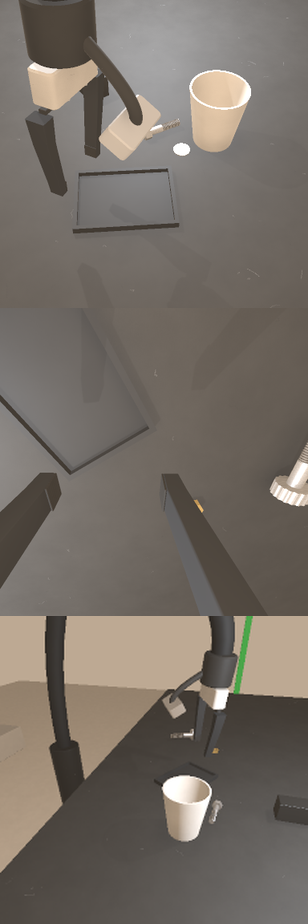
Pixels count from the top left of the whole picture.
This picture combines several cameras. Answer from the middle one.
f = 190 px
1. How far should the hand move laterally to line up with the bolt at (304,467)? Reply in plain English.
The side-to-side move that centers the gripper on the bolt at (304,467) is 0.194 m to the right.
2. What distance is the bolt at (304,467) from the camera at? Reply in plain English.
In camera coordinates, the bolt at (304,467) has a depth of 0.202 m.
